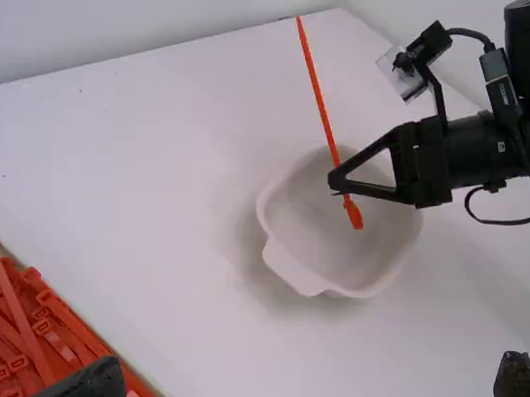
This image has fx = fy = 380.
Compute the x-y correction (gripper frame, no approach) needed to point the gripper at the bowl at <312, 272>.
0.2 cm to the right and 9.1 cm down.
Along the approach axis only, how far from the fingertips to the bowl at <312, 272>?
19.7 cm.
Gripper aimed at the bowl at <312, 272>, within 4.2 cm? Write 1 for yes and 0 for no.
0
